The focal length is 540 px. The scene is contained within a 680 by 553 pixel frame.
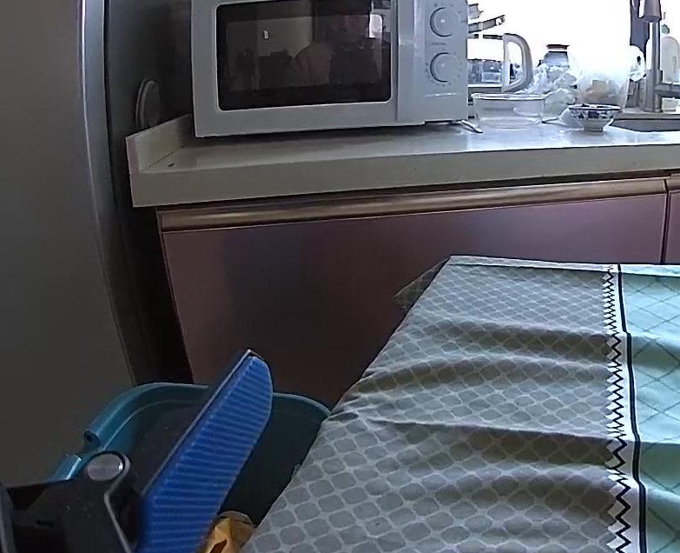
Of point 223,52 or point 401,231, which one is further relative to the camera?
point 223,52

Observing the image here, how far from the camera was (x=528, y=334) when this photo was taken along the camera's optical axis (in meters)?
0.36

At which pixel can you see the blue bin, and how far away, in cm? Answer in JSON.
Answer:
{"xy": [133, 423], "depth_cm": 41.4}

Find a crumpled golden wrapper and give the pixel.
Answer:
(215,549)

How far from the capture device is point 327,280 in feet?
2.26

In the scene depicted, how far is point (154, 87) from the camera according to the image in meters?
0.72

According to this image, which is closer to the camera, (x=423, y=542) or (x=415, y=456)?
(x=423, y=542)

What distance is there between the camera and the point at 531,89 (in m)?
1.12

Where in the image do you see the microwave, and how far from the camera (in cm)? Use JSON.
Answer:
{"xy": [328, 55], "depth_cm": 77.7}

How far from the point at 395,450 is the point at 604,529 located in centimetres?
11.4

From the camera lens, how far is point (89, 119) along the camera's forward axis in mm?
529

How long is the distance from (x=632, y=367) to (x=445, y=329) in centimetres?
13.6

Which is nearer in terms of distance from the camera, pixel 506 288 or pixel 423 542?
pixel 423 542

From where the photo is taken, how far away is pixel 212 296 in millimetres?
691

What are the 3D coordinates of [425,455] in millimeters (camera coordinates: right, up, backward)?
(40, -93, -265)

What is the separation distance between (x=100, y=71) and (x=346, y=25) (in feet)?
1.27

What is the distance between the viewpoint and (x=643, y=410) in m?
0.27

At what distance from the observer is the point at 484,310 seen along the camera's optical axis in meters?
0.41

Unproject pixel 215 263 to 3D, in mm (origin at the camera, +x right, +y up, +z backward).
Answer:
(-160, 13, -674)

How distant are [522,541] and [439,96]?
738 mm
